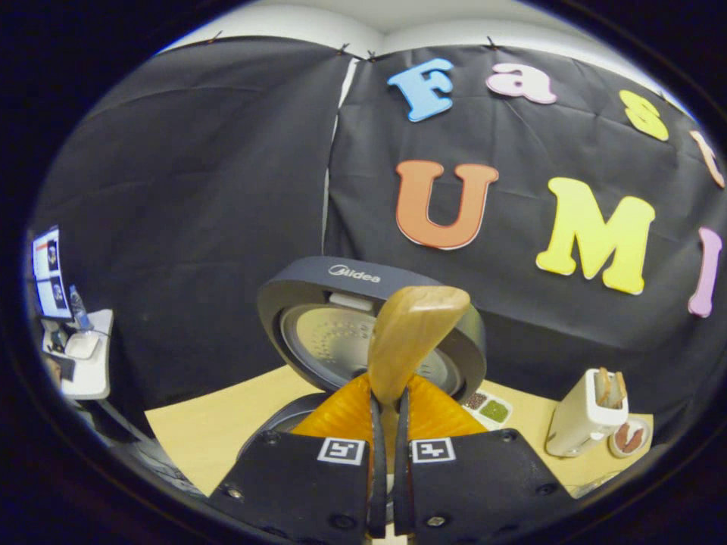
Work out whether the raised lid at pixel (302, 303) or the point at (447, 431) is the more distant one.
raised lid at pixel (302, 303)

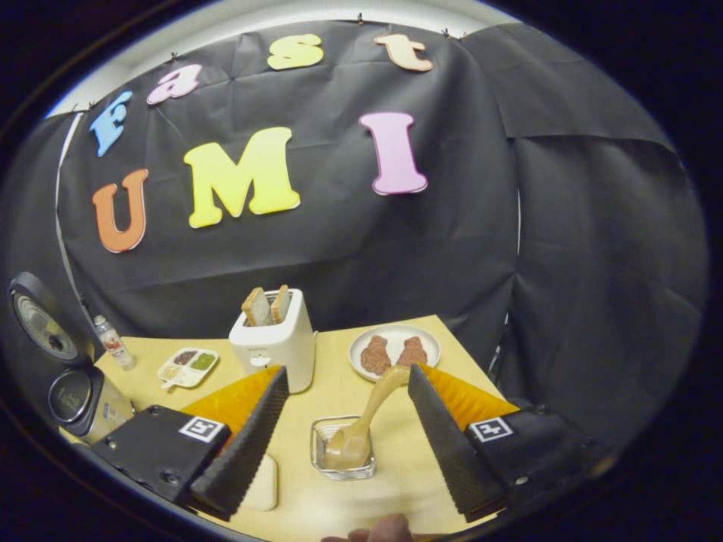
Work out whether the divided tray at pixel (189, 365) or the white toaster at pixel (274, 339) is the more distant one.
divided tray

